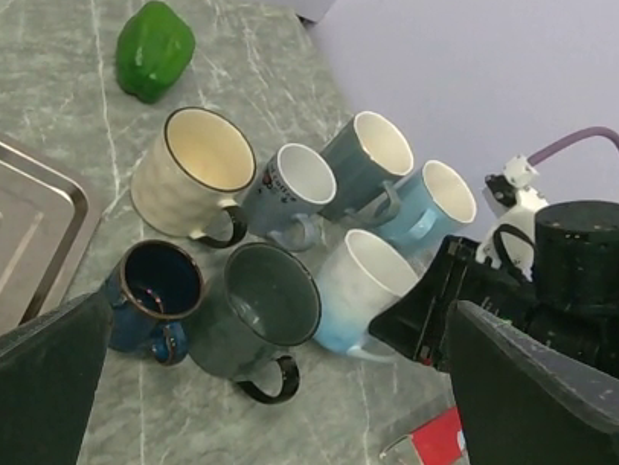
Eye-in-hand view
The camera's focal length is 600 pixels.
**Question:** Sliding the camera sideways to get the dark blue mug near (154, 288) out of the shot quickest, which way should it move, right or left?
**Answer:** Right

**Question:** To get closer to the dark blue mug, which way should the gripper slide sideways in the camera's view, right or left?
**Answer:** Left

